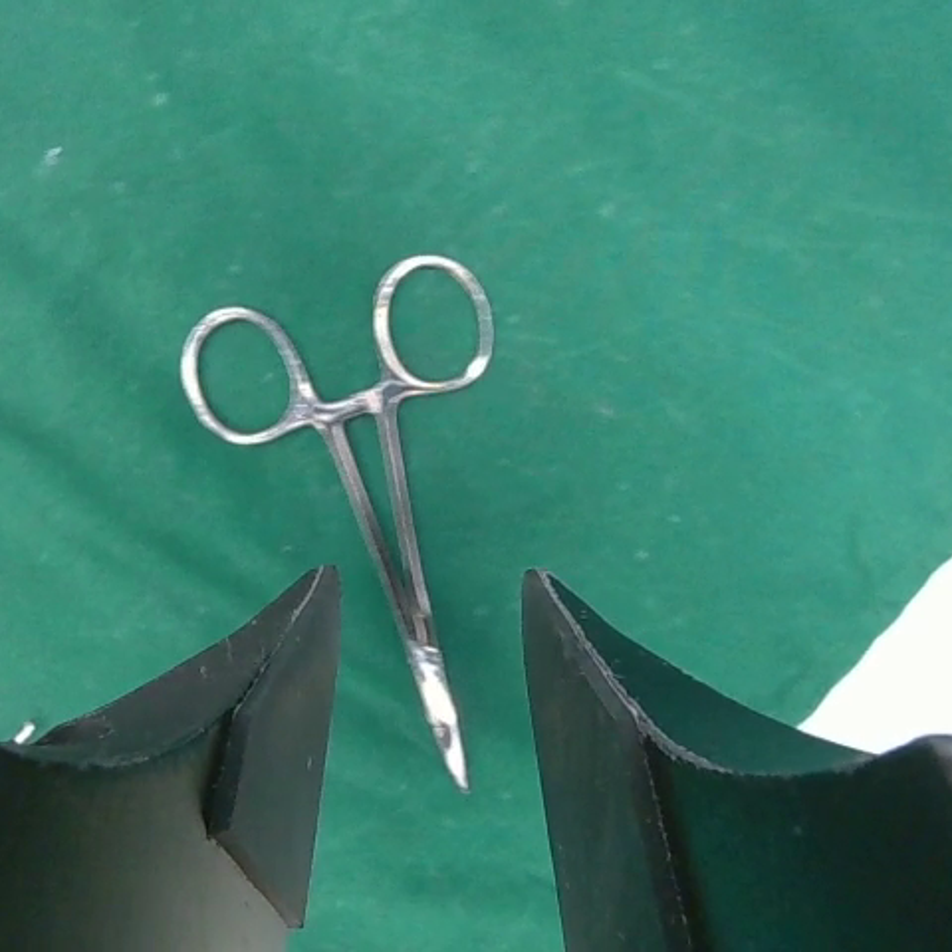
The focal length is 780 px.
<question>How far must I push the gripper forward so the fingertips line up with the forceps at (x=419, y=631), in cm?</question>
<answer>0.7 centimeters.</answer>
